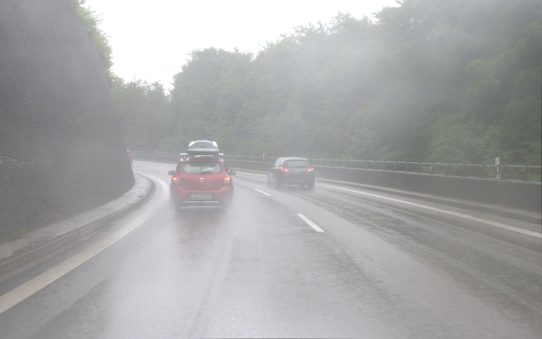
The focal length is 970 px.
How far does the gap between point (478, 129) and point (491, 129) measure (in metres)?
0.61

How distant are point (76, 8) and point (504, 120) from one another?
31678 millimetres

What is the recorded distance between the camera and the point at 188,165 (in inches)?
989

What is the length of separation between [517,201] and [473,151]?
21128mm

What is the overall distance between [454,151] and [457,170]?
305cm

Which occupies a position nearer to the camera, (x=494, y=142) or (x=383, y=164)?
(x=494, y=142)

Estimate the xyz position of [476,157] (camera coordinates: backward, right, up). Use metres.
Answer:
(-45.03, 9.65, 0.38)

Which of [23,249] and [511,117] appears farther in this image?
[511,117]

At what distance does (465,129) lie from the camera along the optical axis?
160 feet

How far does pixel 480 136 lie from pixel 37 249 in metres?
34.4

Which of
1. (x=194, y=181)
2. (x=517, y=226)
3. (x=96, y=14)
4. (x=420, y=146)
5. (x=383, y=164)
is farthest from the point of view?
(x=420, y=146)

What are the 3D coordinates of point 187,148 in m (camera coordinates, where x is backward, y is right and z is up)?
(-24.95, -2.10, 0.44)

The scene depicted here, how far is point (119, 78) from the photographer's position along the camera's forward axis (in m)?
59.9

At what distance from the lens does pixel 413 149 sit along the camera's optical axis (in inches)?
2743

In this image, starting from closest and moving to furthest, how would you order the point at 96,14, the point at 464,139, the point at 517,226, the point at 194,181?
1. the point at 517,226
2. the point at 194,181
3. the point at 96,14
4. the point at 464,139

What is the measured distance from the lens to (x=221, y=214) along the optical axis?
24.9 m

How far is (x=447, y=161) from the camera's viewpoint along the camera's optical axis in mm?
53427

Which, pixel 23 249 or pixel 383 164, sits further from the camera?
pixel 383 164

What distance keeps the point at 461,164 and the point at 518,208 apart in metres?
19.9

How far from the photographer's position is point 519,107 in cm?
4786

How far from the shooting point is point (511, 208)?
2569cm

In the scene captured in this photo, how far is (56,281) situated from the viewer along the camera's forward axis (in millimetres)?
11864

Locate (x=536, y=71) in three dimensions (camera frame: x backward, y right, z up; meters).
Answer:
(-48.55, 13.41, 4.70)
